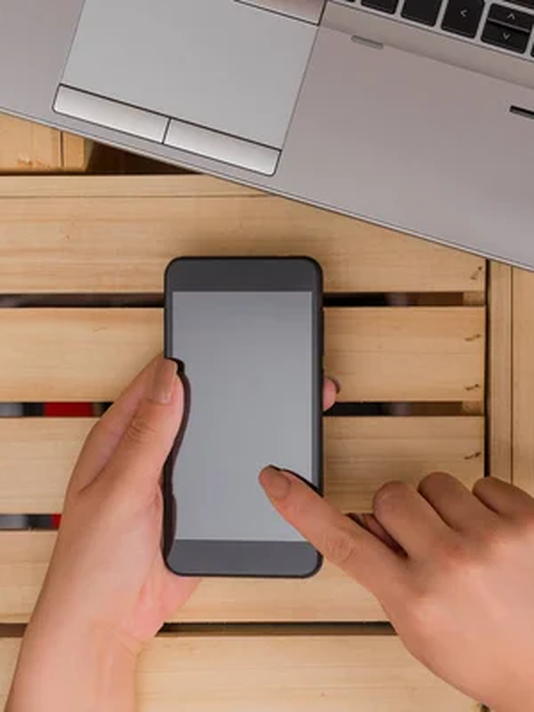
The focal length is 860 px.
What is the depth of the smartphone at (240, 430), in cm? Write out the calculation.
Edge pixels: (244, 257), (242, 578)
True size across the view ≈ 20.4 cm
Size in pixels = √((244 − 242)² + (578 − 257)²) = 321 px
Distance = focal length × true size / size in pixels = 860 × 20.4 / 321 = 54.7 cm
